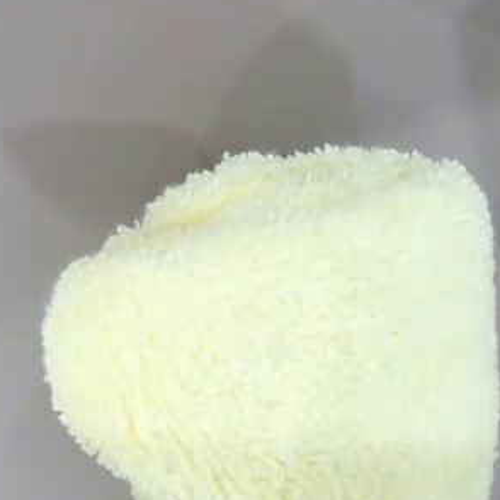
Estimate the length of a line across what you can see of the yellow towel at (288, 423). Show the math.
Real span ≈ 6.2 cm
Edge pixels: (73, 433), (497, 414)
Apparent span = √((497 - 73)² + (433 - 414)²) = 424 px
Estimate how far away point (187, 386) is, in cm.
7.4
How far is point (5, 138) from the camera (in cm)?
13.6
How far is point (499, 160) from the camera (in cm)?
17.6
